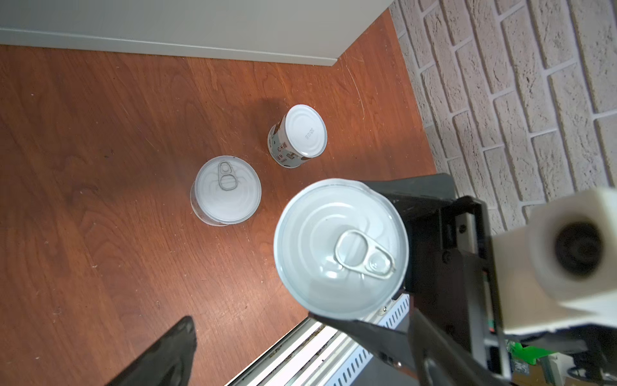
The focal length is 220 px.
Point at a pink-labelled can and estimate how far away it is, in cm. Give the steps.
Position in the image: (299, 135)
Opposite edges: (276, 161), (320, 116)
Span in pixels = √((320 - 276)² + (161 - 116)²) = 63 px
True span ≈ 9.5 cm
Distance = focal length × true span / span in pixels = 220 × 9.5 / 63 = 33.2 cm
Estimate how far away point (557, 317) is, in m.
0.100
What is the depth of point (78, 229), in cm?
22.5
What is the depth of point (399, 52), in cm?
61.3
